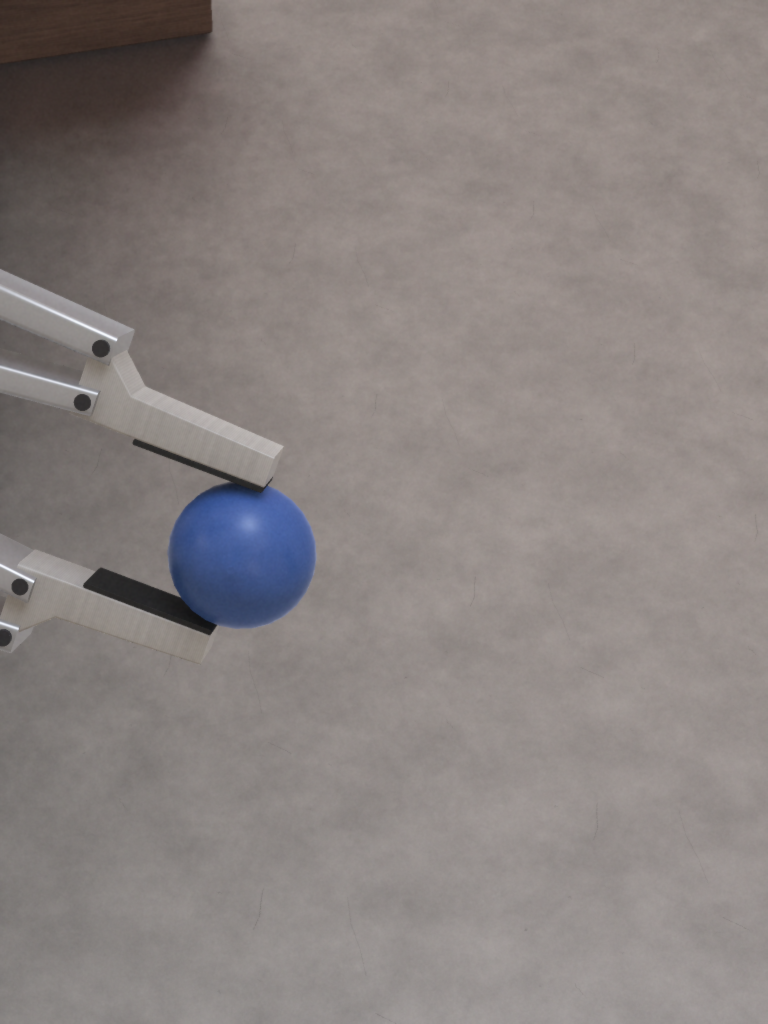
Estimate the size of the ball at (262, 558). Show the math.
Actual size ≈ 3.9 cm
Edges: (168, 548), (315, 564)
Apparent size = sqrt((315 - 168)^2 + (564 - 548)^2) = 148 px
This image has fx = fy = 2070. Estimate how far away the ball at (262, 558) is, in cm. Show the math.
Distance from the camera = focal length * actual size / apparent size = 2070 * 3.9 / 148 = 54.5 cm
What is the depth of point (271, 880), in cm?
155.6
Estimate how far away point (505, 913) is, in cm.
153.5
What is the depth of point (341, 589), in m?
1.795
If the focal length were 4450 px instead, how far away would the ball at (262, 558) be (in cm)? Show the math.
Distance from the camera = focal length * actual size / apparent size = 4450 * 3.9 / 148 = 117.3 cm
